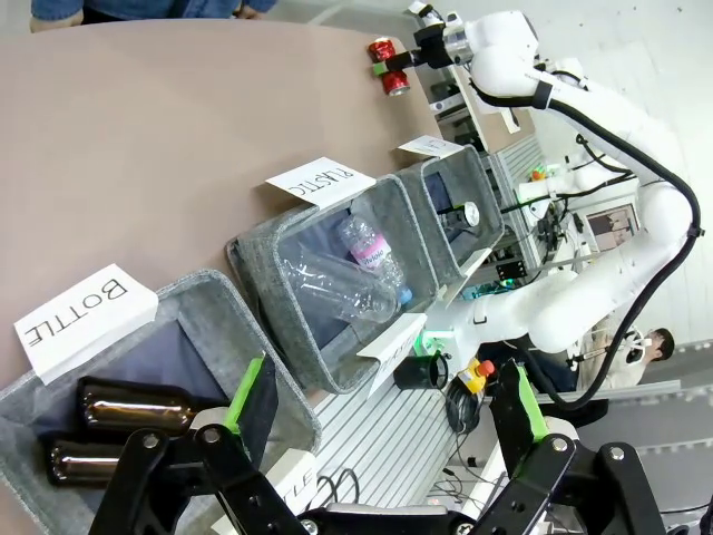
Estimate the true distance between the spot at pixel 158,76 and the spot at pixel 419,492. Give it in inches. Approximately 40.0 in.
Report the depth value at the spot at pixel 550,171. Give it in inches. Approximately 81.7 in.
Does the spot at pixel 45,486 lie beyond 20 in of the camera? Nope.
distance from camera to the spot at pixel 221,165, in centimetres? Approximately 50.5 cm.
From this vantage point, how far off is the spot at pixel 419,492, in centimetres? Approximately 90.2 cm.
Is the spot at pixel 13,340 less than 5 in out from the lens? Nope.
